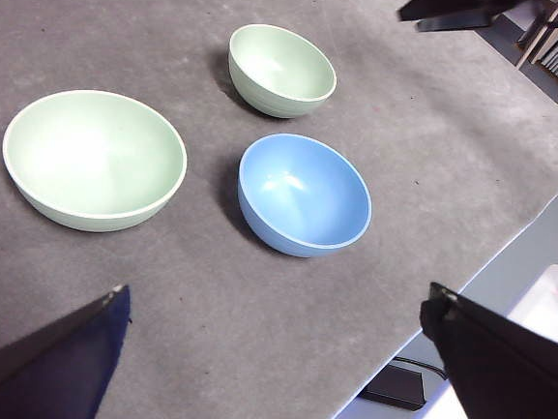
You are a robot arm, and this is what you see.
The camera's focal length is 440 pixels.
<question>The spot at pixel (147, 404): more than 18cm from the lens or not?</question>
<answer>yes</answer>
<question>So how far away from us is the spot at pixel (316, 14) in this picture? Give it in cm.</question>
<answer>76.1cm, roughly.</answer>
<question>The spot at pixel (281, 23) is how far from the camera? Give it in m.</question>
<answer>That's 0.701m.</answer>
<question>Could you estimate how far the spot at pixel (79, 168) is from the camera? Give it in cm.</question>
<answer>That's 40.4cm.</answer>
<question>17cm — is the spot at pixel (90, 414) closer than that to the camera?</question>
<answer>yes</answer>
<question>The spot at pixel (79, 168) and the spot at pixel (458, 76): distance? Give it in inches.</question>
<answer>Best guess: 27.1in.</answer>
